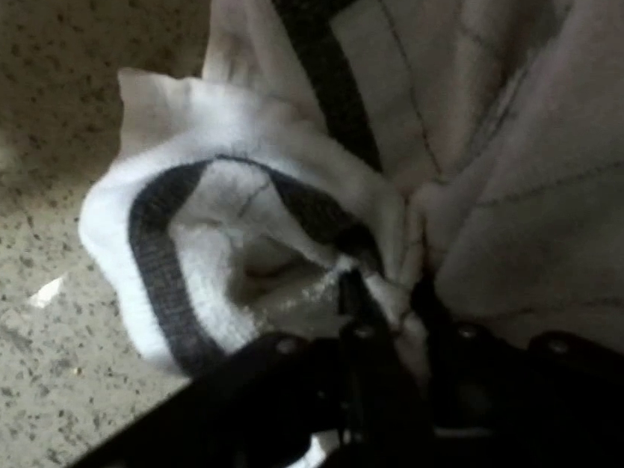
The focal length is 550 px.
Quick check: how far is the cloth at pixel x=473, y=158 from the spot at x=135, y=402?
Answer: 16.2 centimetres
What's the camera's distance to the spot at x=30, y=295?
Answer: 21.3 centimetres
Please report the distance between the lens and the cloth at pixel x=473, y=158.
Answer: 15.3 centimetres
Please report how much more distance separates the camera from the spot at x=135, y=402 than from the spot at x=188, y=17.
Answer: 5.2 centimetres
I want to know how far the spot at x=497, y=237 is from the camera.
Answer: 14.4 centimetres
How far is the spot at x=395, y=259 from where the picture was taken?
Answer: 15.7 centimetres
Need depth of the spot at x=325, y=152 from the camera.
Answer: 15.7 centimetres
